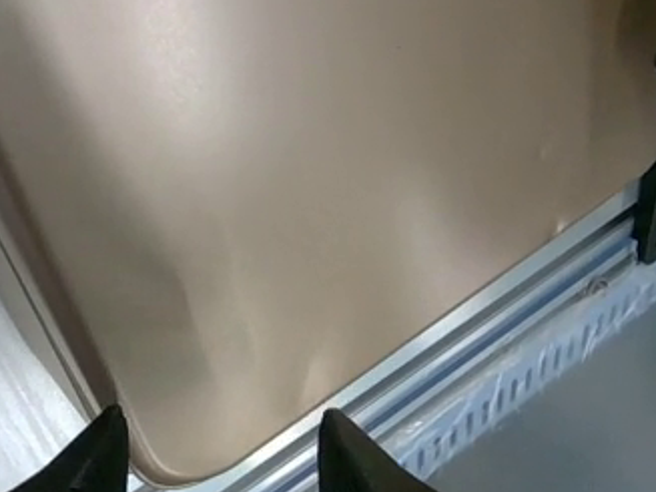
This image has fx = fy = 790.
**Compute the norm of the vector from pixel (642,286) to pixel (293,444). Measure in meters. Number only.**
0.238

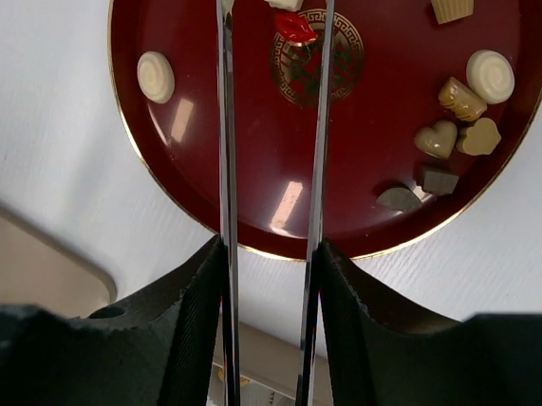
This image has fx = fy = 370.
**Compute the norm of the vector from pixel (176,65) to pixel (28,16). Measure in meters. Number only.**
0.130

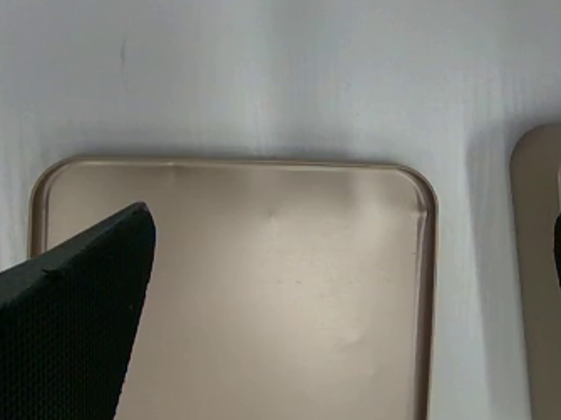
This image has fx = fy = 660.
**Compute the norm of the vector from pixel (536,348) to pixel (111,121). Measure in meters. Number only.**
0.234

